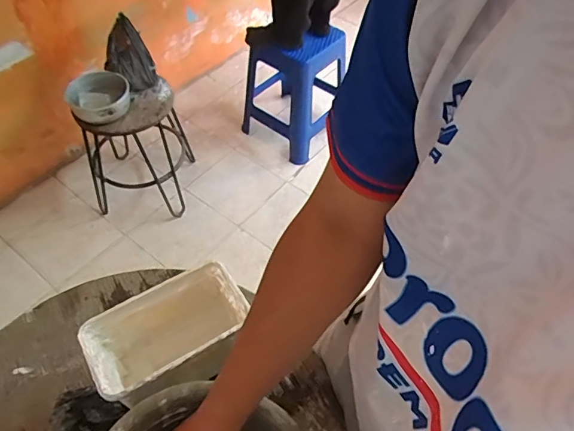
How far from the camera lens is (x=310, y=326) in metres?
0.441

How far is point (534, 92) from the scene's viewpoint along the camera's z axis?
197 millimetres

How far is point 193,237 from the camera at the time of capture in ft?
5.748

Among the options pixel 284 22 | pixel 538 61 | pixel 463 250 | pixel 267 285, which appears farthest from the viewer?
pixel 284 22

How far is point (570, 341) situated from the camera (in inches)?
7.96

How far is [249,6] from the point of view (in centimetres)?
230.1

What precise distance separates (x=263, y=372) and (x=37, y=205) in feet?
5.605

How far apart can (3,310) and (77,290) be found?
3.384 ft

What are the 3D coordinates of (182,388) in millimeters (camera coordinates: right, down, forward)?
(-116, 192, 502)

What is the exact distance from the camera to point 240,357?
0.445m

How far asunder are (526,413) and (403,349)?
0.371 ft

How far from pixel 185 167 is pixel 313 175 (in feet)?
1.780

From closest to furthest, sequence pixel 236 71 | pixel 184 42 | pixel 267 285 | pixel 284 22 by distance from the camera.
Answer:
pixel 267 285, pixel 284 22, pixel 184 42, pixel 236 71

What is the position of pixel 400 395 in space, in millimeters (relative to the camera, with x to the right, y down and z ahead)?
(85, 135, 340)

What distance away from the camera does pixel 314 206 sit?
42.0 centimetres

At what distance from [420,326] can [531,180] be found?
14.8cm

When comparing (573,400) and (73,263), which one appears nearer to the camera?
(573,400)

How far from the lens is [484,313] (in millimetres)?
265

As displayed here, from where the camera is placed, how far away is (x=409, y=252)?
11.42 inches

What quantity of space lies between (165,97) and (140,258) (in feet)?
1.996

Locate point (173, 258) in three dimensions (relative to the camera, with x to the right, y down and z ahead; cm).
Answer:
(-43.1, 16.2, 171.1)

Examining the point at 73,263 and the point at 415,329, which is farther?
the point at 73,263

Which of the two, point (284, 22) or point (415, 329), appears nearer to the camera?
point (415, 329)
